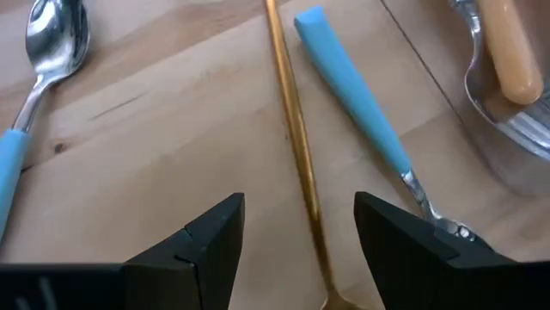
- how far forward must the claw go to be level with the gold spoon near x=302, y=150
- Roughly 2.1cm
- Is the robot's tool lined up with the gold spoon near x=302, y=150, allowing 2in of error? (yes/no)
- Yes
